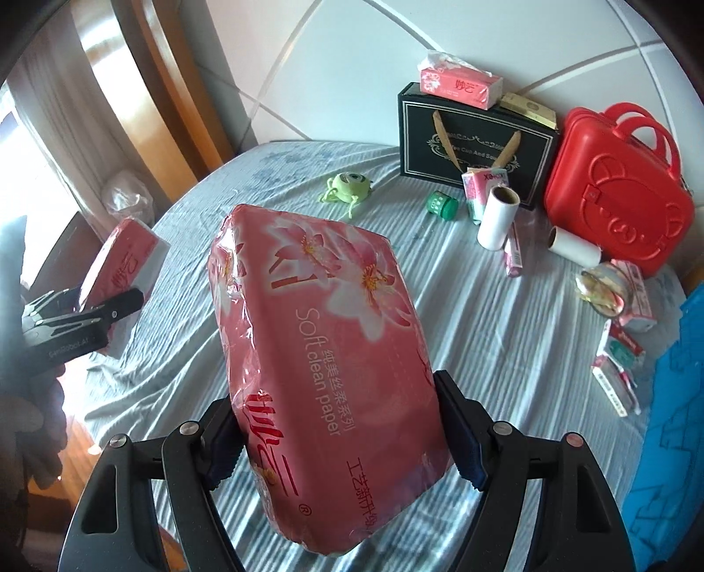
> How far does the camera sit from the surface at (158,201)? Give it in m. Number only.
1.083
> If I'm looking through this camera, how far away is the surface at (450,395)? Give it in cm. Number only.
9.4
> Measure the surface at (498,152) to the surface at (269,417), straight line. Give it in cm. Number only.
49.4
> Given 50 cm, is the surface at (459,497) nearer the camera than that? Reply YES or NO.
YES
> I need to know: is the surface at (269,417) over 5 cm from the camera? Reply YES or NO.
YES
